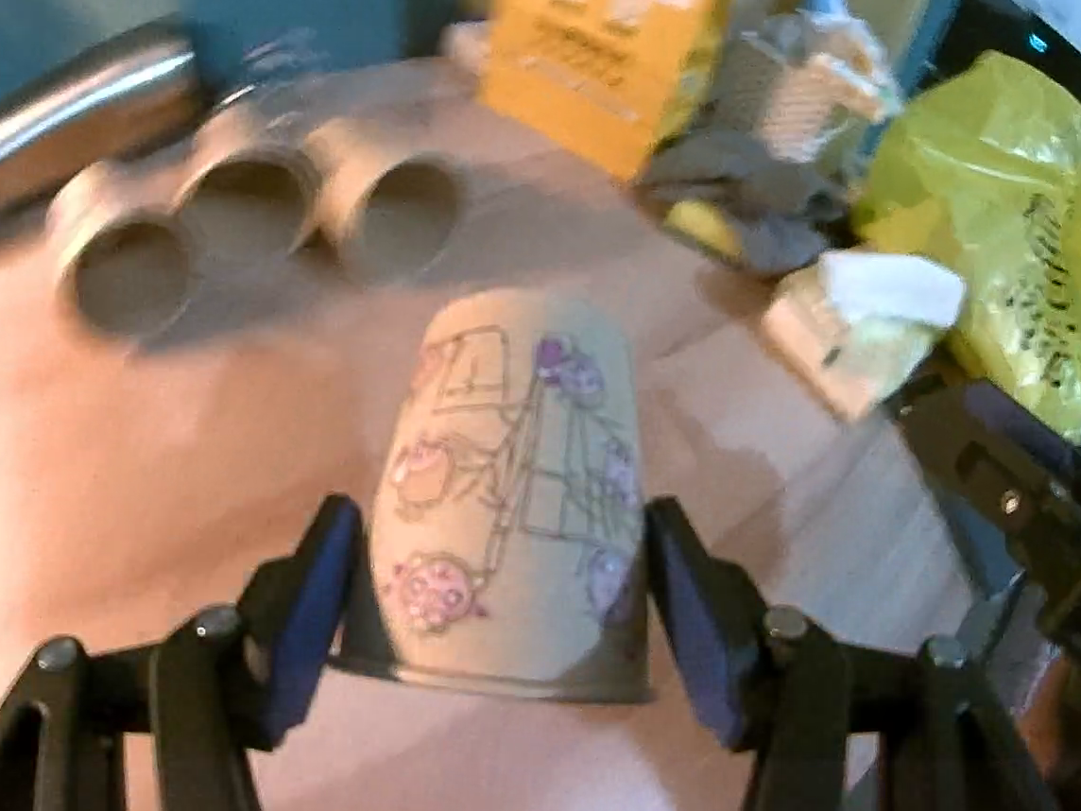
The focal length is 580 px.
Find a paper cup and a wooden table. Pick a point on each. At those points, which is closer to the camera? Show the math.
Paper cup: at (515, 492), depth ≈ 9.6 cm
Wooden table: at (26, 510), depth ≈ 18.5 cm
Depths: 9.6 < 18.5
Answer: paper cup
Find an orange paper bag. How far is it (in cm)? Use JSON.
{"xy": [614, 8], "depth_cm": 32.0}
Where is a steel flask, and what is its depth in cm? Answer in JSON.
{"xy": [75, 124], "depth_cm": 25.9}
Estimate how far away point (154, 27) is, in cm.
28.1
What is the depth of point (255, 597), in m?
0.078
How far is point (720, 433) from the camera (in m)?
0.290
